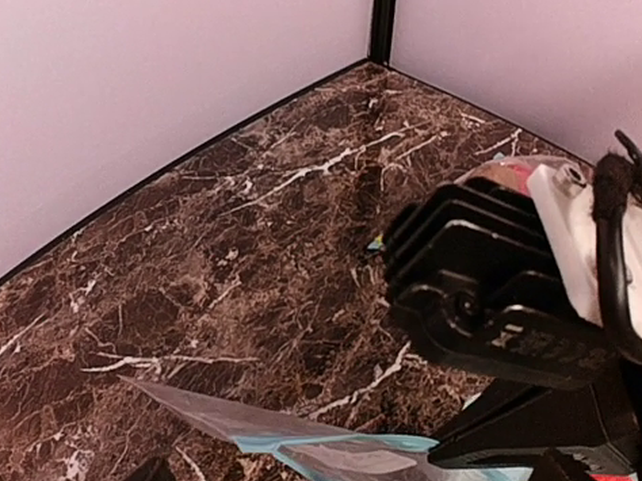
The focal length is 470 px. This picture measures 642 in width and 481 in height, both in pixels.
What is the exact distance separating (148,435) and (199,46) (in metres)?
0.453

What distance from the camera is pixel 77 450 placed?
335mm

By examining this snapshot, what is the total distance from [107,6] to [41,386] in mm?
393

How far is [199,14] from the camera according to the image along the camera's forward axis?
1.695 ft

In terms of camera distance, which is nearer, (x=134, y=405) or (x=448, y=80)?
(x=134, y=405)

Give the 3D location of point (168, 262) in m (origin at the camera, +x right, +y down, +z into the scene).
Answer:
(-0.161, 0.023, 0.475)

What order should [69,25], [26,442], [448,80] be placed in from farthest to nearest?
1. [448,80]
2. [69,25]
3. [26,442]

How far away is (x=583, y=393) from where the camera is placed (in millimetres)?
112

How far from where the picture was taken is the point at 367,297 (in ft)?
1.461

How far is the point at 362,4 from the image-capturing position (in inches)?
28.79

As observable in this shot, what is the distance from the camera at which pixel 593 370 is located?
8.3cm

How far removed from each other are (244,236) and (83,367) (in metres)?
0.218

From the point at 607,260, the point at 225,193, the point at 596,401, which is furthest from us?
the point at 225,193

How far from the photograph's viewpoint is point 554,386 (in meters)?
0.087

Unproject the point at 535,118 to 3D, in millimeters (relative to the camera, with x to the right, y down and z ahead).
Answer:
(348, -199, 684)

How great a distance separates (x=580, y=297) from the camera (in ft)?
0.219

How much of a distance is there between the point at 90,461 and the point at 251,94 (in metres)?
0.525

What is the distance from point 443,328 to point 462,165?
0.546 m

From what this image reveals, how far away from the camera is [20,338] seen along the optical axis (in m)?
0.405

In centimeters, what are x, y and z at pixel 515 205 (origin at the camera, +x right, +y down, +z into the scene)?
(3.7, -0.7, 8.3)

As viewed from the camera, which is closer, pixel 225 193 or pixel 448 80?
pixel 225 193

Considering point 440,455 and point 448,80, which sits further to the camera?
point 448,80

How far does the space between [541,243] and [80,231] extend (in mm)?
536
